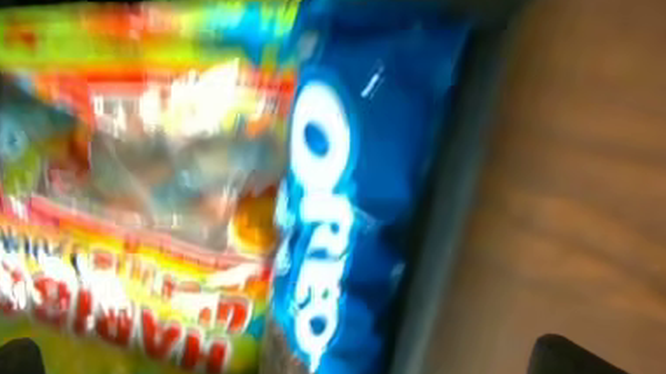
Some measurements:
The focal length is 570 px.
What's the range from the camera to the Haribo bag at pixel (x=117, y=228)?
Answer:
21.0 cm.
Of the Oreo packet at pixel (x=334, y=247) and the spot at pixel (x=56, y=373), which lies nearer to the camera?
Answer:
The Oreo packet at pixel (x=334, y=247).
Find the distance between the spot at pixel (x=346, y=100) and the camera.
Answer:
16.4 cm.
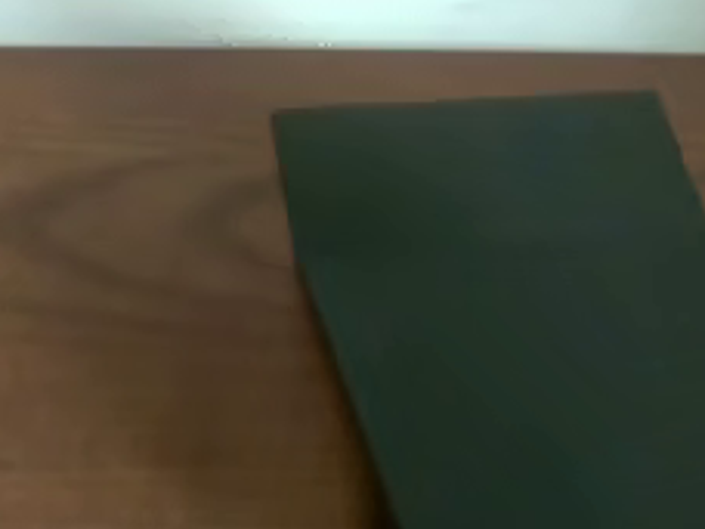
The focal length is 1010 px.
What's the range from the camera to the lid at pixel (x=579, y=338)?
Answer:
40.9 cm.
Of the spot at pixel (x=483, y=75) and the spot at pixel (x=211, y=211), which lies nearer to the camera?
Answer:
The spot at pixel (x=211, y=211).
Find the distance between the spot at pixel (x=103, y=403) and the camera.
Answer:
39.4 cm.
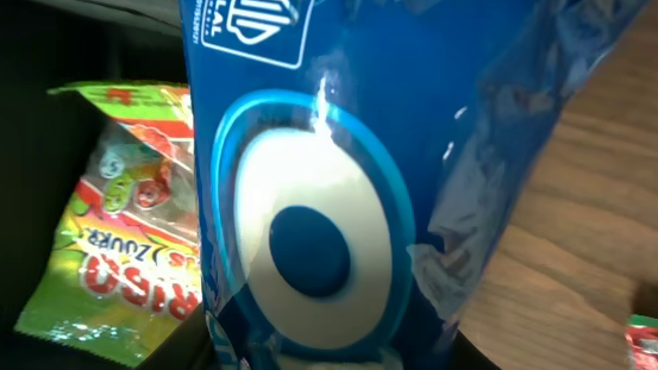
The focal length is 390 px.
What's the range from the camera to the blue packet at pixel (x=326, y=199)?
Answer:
5.9 cm.
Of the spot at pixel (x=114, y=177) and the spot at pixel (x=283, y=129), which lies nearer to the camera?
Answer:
The spot at pixel (x=283, y=129).
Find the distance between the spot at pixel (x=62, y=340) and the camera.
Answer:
19.5 cm.
